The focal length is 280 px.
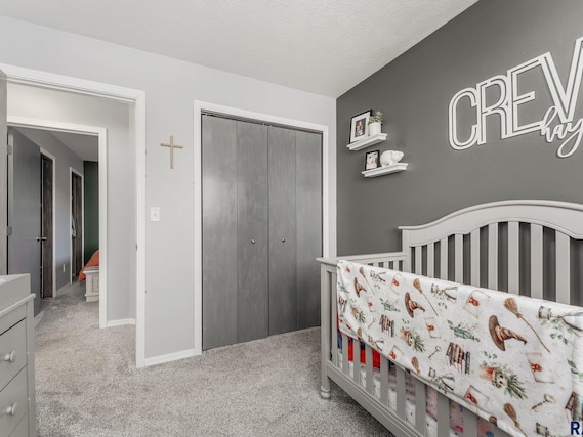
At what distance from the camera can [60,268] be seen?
164 inches

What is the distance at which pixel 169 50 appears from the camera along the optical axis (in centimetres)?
203

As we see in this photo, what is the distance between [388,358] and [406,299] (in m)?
0.30

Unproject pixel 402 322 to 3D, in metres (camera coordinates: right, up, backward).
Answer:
(0.44, -0.42, -1.12)

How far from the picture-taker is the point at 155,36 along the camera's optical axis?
6.17 feet

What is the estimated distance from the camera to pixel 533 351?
736 mm

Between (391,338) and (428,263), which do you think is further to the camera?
(428,263)

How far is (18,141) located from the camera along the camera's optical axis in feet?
9.11

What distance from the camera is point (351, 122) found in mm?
2533

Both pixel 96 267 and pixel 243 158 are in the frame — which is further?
pixel 96 267

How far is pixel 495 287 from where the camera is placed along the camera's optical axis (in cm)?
147

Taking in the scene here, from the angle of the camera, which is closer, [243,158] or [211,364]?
[211,364]

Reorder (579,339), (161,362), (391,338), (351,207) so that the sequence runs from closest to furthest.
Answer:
(579,339) → (391,338) → (161,362) → (351,207)

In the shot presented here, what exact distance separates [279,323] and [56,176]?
3902 millimetres

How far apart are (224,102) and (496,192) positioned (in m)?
2.02

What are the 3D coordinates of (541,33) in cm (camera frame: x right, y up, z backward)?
(120, 89, -135)

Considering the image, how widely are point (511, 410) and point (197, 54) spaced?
257cm

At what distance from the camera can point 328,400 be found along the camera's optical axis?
164cm

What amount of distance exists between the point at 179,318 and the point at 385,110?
231cm

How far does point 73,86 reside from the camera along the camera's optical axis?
1.81 meters

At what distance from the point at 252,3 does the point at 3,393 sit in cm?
209

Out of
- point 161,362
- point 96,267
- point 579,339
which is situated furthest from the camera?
point 96,267

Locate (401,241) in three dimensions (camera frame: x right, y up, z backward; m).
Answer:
(0.83, -0.17, -2.12)
